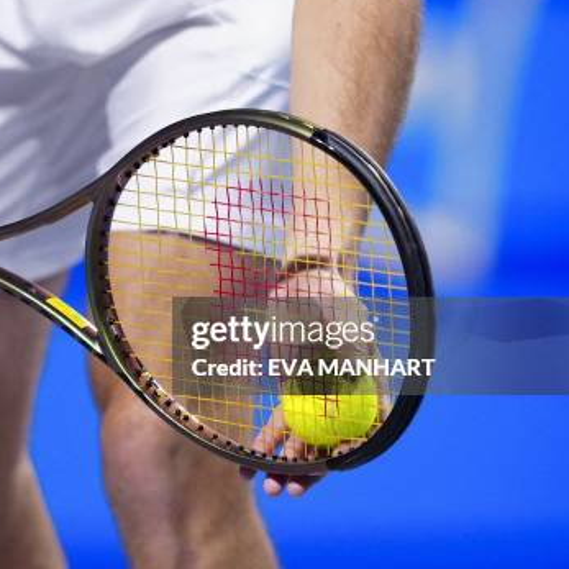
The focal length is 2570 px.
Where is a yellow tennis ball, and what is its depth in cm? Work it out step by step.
Location: (332, 412)
Edges: (284, 418), (377, 407)
Size in the image = sqrt((377 - 284)^2 + (418 - 407)^2) = 94 px
Physical size ≈ 6.1 cm
Depth = focal length * physical size / size in the image = 2570 * 6.1 / 94 = 166.8 cm
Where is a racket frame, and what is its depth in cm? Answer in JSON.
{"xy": [100, 295], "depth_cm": 174.9}
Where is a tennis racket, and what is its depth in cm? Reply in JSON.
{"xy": [225, 263], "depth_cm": 181.4}
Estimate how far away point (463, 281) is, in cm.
271.2
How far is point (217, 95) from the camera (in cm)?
186.3
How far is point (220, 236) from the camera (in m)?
1.814
